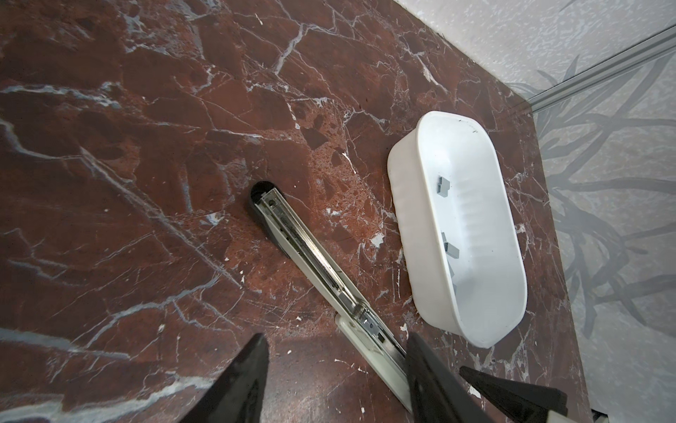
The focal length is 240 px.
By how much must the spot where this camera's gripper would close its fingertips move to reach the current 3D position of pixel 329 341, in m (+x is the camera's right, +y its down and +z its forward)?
(-0.007, 0.066, 0.133)

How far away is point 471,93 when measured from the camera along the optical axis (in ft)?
1.550

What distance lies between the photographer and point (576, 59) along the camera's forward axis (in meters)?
0.562

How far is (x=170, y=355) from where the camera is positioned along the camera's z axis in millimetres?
165

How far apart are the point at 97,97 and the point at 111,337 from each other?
6.10 inches

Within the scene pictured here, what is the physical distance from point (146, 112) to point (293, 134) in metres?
0.120

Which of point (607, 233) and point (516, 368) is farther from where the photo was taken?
point (607, 233)

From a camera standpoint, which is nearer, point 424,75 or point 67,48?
point 67,48

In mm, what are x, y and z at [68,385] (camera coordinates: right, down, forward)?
(-158, 96, 139)

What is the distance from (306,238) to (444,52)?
44.7cm

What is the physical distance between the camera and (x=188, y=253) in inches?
7.14

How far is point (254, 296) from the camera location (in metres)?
0.200

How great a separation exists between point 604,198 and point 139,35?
88.0cm

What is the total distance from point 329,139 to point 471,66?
421mm

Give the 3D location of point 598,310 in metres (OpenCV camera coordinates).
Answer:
(0.610, 0.220, 0.554)

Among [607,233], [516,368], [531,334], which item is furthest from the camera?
[607,233]

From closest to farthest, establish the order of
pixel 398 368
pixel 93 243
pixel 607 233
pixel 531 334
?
1. pixel 93 243
2. pixel 398 368
3. pixel 531 334
4. pixel 607 233

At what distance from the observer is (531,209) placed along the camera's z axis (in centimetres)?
52.2

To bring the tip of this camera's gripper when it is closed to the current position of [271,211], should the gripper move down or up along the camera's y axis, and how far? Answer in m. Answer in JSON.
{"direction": "up", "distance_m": 0.050}

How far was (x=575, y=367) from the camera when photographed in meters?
0.494

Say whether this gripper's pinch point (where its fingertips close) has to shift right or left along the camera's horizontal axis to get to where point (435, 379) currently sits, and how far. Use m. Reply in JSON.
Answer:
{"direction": "right", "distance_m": 0.029}

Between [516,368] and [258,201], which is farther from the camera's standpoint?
[516,368]

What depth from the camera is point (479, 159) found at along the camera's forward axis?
34.1 cm

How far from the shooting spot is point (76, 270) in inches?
5.88

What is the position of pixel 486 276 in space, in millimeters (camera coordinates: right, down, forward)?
(215, 89, 342)

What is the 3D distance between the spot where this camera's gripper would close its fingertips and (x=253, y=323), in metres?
0.128

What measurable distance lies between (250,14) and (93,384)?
0.312 m
